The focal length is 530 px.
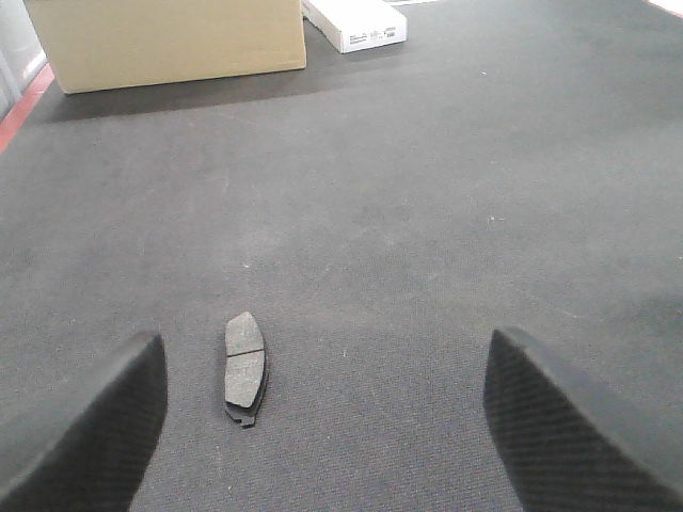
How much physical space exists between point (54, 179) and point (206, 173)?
215 millimetres

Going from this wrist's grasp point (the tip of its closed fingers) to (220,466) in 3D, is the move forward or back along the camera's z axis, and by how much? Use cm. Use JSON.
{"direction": "forward", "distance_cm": 26.5}

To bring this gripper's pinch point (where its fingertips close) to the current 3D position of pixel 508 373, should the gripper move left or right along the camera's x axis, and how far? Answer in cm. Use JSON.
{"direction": "right", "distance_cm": 3.5}

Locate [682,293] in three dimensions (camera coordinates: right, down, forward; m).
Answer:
(0.315, 0.055, 0.475)

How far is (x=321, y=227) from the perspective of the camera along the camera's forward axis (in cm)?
60.2

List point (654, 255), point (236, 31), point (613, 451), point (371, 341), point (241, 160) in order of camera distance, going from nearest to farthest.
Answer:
point (613, 451) → point (371, 341) → point (654, 255) → point (241, 160) → point (236, 31)

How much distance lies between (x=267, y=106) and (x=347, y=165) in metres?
0.24

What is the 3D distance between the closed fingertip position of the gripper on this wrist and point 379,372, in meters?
0.33

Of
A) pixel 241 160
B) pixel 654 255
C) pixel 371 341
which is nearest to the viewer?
pixel 371 341

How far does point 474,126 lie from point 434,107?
87mm

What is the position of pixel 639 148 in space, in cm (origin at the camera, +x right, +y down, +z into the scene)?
(39.3, -10.7, 67.3)

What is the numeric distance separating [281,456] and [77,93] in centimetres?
84.5

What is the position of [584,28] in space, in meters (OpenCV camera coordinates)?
(0.494, -0.397, 1.030)

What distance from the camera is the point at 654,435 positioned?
0.08m

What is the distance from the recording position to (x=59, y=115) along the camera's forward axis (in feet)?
2.98

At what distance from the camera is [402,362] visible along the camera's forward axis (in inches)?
17.39

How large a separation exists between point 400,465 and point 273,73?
782 mm

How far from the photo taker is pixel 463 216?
0.59 metres

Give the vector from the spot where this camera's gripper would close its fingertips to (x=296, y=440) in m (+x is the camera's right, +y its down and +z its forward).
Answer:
(-0.025, 0.125, 0.275)

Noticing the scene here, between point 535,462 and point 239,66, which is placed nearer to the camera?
point 535,462

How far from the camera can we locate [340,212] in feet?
2.04

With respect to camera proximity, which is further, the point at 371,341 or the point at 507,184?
the point at 507,184

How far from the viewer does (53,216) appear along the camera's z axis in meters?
0.67

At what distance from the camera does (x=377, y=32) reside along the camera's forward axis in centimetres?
102.8

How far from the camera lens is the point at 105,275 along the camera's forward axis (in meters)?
0.56

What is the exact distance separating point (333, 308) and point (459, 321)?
0.12 m

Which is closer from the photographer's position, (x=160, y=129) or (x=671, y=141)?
(x=671, y=141)
